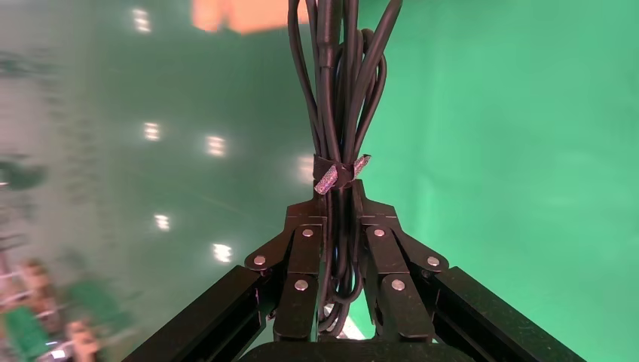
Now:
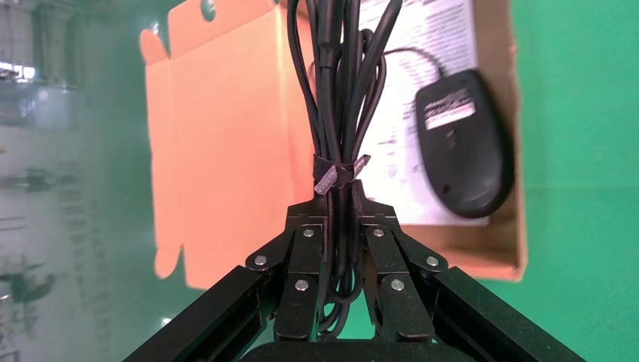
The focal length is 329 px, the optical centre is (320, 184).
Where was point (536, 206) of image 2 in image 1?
out of view
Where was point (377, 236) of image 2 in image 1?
on the gripper
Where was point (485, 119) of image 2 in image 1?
out of view
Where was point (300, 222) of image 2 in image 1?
on the gripper
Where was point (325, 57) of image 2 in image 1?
moved
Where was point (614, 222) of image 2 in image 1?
out of view
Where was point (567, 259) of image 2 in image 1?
out of view
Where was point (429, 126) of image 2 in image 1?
out of view
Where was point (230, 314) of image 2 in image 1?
on the gripper
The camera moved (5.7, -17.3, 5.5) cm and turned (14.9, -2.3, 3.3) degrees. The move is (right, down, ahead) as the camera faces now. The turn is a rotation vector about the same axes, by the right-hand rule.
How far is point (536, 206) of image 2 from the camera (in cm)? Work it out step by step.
Same point in image 1: out of view, so can't triangulate
Depth: about 22.3 cm
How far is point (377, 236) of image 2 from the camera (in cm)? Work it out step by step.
Same point in image 1: it moves with the camera, so can't triangulate
Depth: about 12.1 cm
